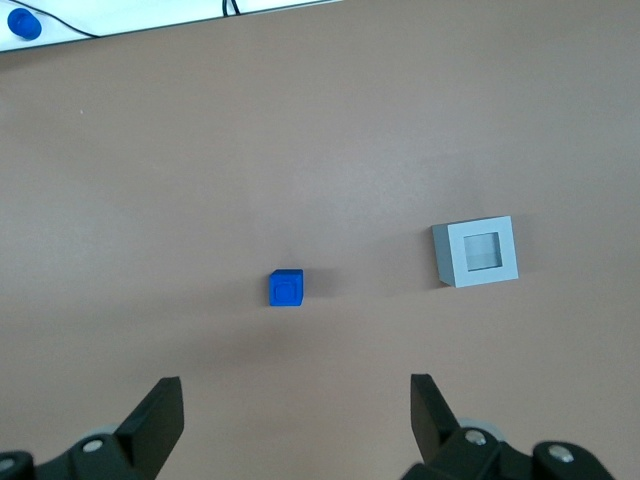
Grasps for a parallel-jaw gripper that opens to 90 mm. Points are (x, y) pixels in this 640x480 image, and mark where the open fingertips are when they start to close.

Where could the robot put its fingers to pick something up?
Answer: [[265, 287], [308, 287]]

